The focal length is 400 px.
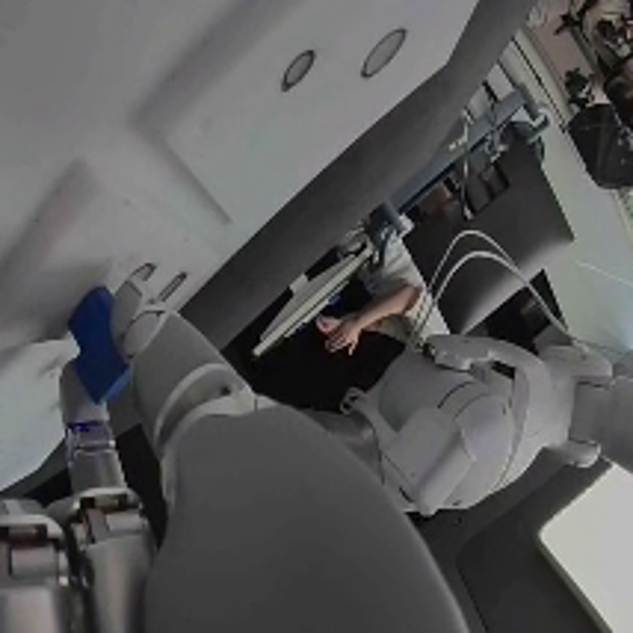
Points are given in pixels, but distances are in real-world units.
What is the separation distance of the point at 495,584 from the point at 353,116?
2.536 metres

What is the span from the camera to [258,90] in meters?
0.109

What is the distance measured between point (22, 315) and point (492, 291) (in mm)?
1357

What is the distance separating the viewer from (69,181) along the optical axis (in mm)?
82

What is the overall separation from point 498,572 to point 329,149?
101.40 inches

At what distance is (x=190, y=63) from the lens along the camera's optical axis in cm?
8.8

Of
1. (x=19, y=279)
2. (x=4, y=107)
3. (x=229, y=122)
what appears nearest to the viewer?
(x=4, y=107)

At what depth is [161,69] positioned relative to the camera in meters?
0.082

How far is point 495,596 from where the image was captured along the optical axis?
2033 mm

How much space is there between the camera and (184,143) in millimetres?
102

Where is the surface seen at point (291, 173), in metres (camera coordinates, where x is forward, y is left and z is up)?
(0.194, 0.010, 0.055)

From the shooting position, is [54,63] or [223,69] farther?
[223,69]

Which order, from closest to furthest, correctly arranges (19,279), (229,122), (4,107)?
(4,107), (19,279), (229,122)

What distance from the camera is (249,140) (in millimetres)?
131

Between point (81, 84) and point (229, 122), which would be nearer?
point (81, 84)

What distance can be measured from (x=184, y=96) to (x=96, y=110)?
0.075 feet

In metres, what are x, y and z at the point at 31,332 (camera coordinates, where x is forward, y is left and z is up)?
(0.100, 0.084, 0.000)

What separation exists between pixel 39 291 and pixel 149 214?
0.037m

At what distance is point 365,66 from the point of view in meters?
0.151

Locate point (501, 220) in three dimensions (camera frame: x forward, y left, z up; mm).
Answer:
(1351, -626, 278)

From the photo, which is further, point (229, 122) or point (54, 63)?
point (229, 122)

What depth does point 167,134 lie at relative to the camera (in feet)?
0.310

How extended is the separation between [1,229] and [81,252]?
0.026 metres
